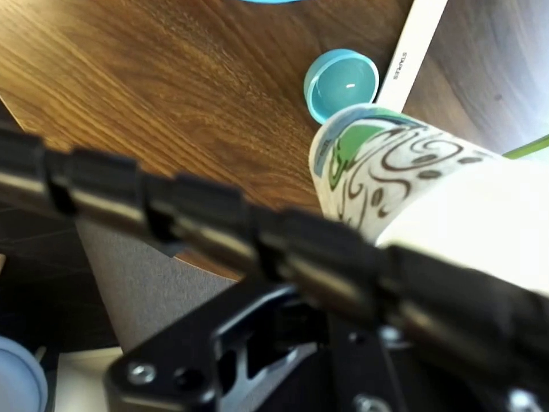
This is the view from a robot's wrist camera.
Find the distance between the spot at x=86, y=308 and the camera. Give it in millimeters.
1611 mm
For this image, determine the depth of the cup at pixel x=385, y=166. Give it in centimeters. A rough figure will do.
16 cm
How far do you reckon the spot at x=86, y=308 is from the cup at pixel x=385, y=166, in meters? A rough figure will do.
1.70 m
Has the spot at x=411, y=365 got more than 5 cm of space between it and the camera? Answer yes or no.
yes
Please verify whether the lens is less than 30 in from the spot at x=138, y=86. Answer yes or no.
yes
